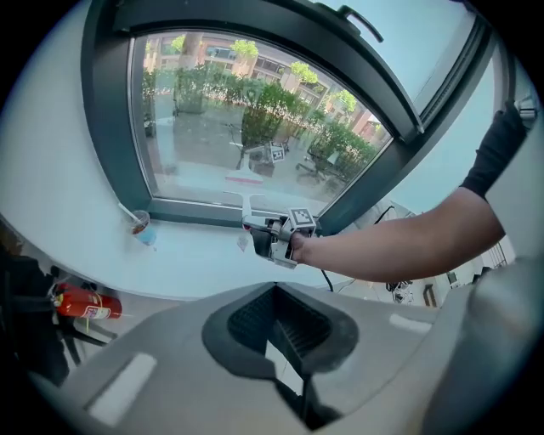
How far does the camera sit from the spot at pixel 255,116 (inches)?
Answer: about 12.7 inches
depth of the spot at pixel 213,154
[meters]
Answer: about 0.394 meters
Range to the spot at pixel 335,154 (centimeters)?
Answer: about 45.4 centimeters
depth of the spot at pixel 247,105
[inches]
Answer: about 11.5 inches
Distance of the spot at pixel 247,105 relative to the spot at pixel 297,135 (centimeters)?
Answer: about 18.5 centimeters
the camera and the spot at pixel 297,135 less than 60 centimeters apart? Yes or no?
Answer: yes
